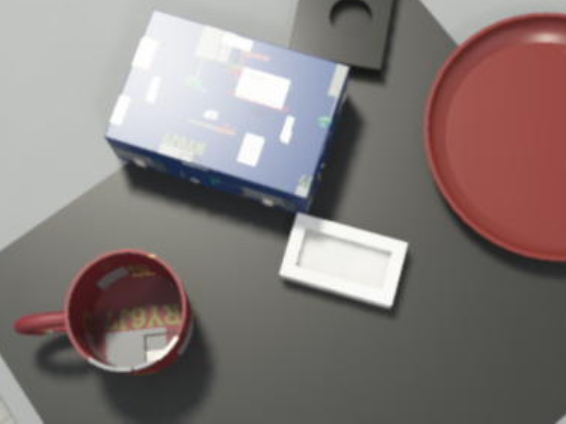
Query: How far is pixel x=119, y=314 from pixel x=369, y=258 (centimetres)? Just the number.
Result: 18.0
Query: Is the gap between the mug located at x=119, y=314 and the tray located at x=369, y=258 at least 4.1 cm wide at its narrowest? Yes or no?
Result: Yes
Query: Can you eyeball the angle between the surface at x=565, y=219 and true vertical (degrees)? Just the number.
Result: 90
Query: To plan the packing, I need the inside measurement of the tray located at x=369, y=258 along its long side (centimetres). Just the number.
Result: 6.4
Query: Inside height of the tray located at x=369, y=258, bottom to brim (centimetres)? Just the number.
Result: 0.8
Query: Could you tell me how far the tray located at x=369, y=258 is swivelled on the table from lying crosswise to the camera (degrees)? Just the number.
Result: 16
